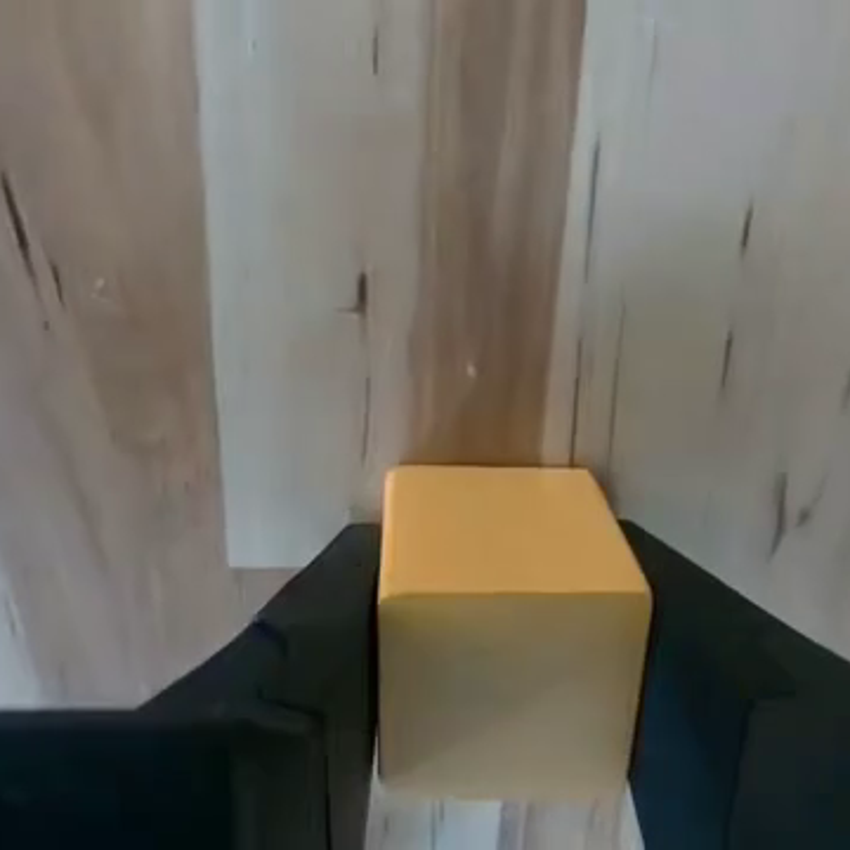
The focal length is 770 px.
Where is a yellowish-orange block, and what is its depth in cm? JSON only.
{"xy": [515, 605], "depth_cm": 8.2}
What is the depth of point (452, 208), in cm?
9.5
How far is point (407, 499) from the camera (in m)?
0.099
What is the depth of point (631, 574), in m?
0.085
